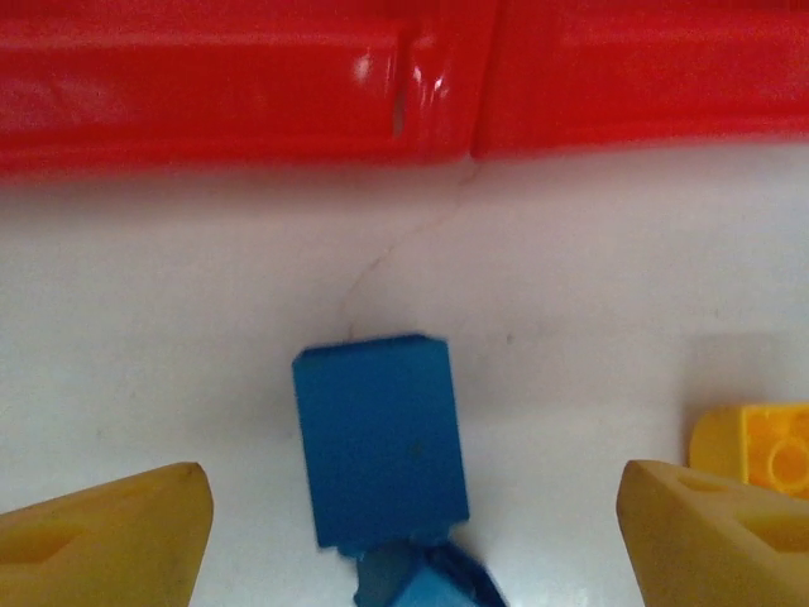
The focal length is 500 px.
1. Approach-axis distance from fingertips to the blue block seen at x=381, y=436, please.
0.009 m
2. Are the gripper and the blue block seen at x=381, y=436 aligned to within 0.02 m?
Yes
